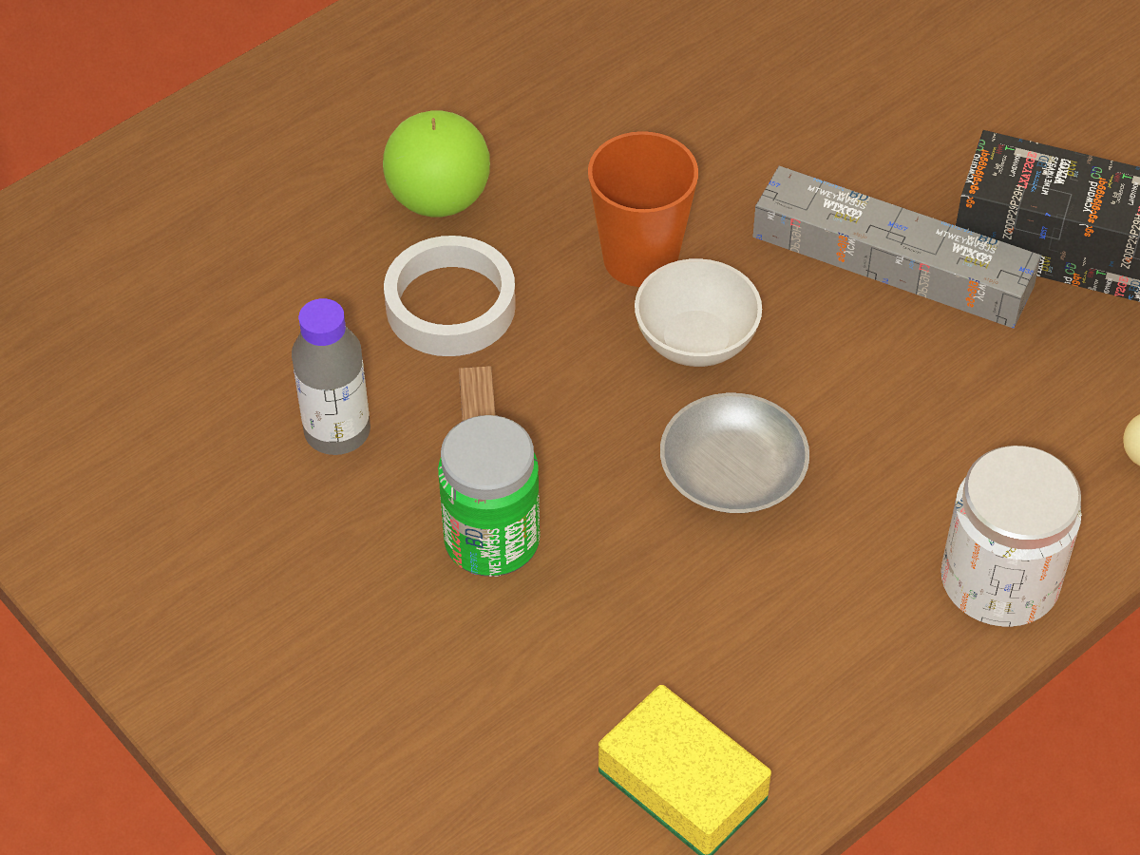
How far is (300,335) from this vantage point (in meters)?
1.57

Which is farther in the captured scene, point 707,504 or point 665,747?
point 707,504

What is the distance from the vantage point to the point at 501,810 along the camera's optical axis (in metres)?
1.47

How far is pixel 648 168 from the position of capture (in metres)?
1.71

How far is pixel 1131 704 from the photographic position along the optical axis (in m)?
2.58

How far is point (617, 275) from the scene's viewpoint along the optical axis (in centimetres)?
172.6

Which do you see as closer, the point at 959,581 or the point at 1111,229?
the point at 959,581

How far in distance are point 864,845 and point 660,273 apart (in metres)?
0.99

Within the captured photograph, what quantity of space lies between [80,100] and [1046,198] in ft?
5.88

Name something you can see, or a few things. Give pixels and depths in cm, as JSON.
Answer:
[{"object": "box", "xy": [896, 246], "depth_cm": 170.1}]

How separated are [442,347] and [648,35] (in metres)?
0.37

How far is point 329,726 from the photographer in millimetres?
1504

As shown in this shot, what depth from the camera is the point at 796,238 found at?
1734mm

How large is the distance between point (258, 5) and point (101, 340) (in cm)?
165.0

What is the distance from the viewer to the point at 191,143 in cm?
181.7

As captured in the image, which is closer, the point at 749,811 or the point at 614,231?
the point at 749,811

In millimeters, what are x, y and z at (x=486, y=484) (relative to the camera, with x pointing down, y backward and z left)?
(37, -1491, 53)

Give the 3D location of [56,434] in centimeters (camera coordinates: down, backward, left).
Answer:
(0.5, -164.7, 36.2)
